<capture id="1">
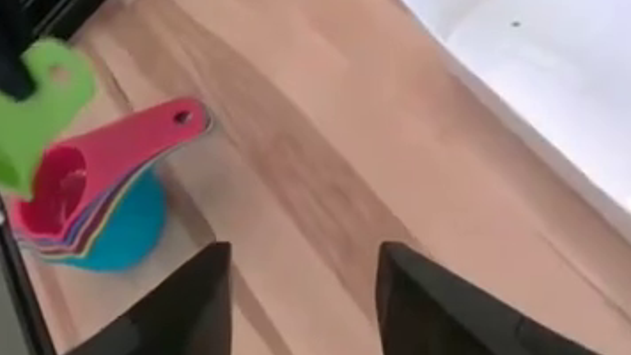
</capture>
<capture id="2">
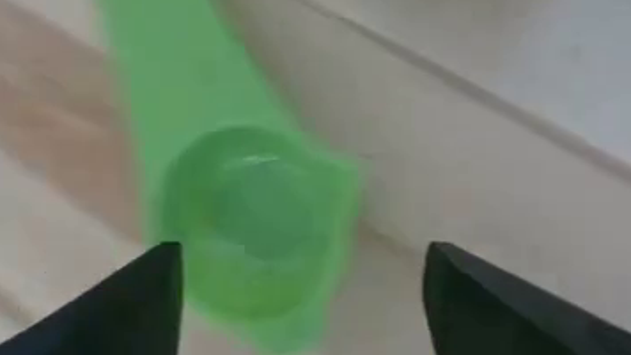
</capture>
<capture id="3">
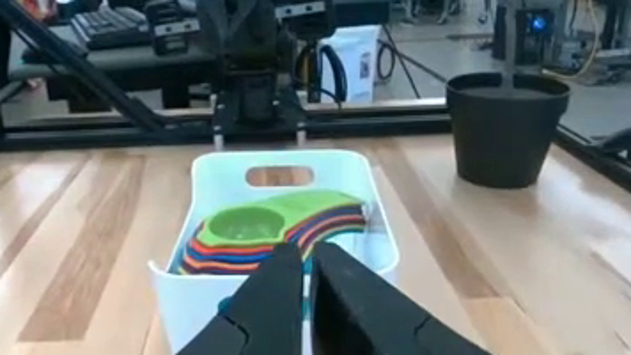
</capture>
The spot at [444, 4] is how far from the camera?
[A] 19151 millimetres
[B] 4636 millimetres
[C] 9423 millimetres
[B]
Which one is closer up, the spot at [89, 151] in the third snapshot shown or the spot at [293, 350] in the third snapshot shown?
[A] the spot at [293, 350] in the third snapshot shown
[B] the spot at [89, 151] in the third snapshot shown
[A]
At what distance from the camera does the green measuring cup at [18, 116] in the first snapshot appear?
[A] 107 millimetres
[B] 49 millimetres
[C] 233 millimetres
[C]
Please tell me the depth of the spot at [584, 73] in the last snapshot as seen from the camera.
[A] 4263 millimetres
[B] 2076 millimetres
[A]
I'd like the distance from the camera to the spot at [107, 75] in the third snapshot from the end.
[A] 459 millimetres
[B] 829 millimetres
[A]
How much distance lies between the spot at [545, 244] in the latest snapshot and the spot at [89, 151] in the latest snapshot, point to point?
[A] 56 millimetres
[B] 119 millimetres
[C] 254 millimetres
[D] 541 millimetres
[D]
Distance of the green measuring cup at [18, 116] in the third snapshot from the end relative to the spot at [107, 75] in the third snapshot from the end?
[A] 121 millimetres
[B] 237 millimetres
[B]
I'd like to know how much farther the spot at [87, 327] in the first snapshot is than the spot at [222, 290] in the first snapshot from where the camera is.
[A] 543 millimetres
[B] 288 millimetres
[B]
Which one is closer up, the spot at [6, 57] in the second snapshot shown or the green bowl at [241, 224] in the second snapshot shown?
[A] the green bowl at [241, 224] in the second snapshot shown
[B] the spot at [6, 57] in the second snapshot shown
[A]
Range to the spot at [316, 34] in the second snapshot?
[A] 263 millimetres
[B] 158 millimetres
[B]
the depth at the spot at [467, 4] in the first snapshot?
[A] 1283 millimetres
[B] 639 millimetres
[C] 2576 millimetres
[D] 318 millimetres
[D]
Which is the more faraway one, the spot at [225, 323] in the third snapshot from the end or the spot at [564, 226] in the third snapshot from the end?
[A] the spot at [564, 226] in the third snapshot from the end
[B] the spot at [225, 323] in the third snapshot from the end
[A]
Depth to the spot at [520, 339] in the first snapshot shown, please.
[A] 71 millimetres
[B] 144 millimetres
[A]
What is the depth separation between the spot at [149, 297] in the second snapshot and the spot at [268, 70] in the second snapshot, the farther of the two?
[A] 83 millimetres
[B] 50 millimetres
[A]
